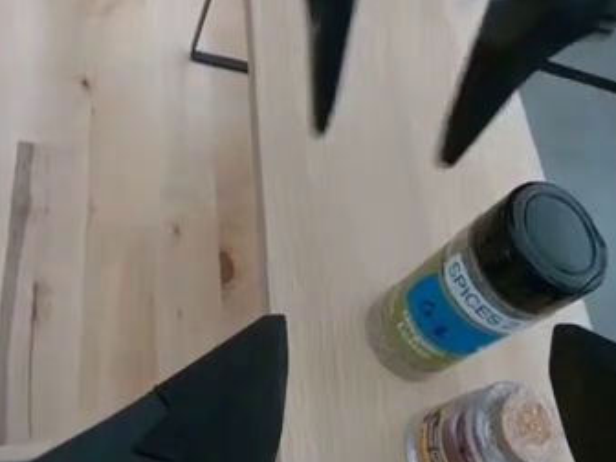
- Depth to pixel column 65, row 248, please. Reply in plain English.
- Looks like 39.4 centimetres.
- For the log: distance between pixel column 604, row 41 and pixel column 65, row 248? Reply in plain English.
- 261.6 centimetres or so.
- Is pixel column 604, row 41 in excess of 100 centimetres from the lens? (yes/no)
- yes
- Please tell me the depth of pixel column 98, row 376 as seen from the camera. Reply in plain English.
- It's 36.4 centimetres away.
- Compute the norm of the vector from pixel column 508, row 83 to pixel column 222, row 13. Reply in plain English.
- Looks like 37.9 centimetres.
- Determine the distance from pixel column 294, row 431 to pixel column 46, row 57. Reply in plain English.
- Looks like 35.1 centimetres.
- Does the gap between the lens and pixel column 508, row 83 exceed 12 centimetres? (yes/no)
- yes
